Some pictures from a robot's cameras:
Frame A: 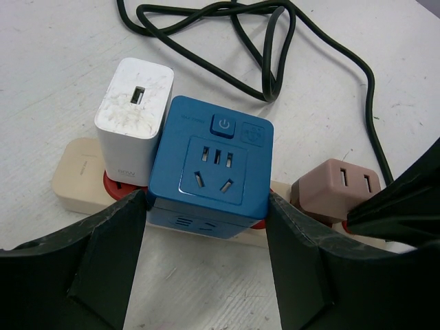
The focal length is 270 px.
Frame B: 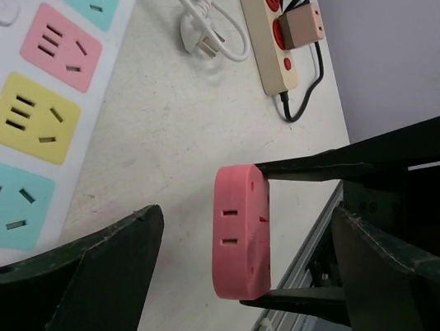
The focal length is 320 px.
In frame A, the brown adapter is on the right.
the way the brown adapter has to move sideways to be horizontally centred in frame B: left.
